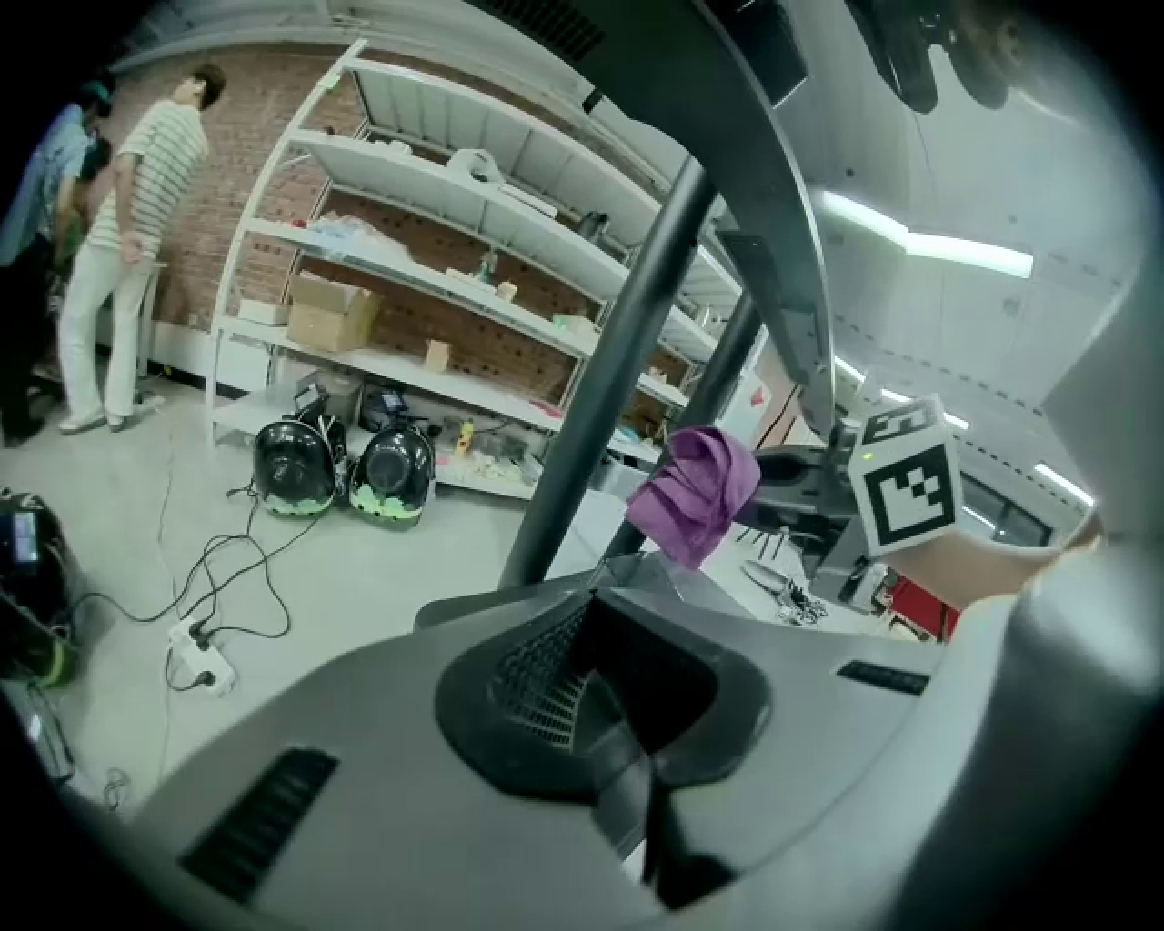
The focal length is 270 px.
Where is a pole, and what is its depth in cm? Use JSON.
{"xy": [626, 364], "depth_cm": 23.3}
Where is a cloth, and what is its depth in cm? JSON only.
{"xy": [695, 491], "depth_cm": 19.7}
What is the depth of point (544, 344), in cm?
182.9
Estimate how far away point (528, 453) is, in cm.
182.7
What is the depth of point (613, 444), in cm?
162.8
